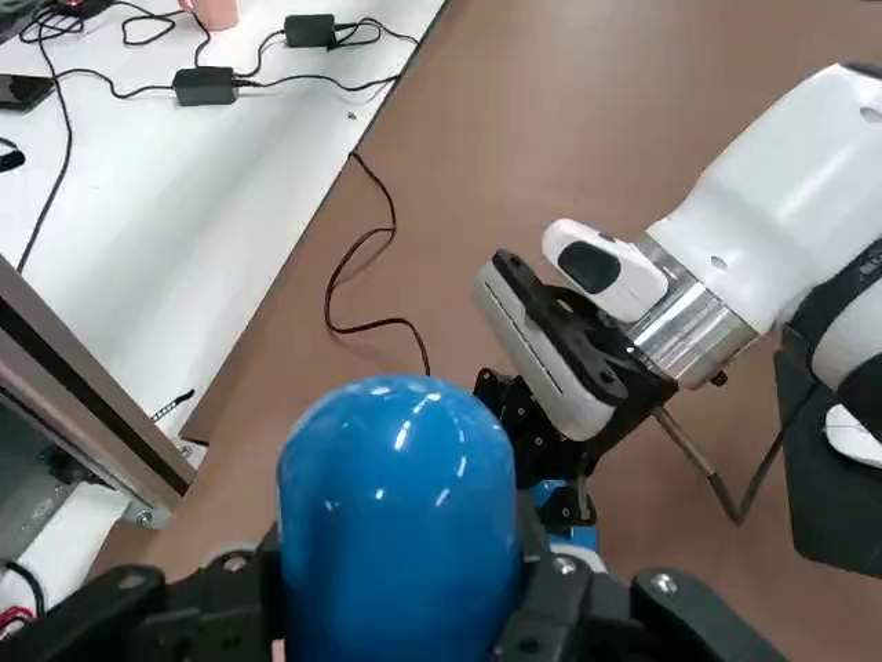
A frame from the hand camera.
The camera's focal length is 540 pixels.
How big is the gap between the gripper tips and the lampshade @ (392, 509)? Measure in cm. 6.0
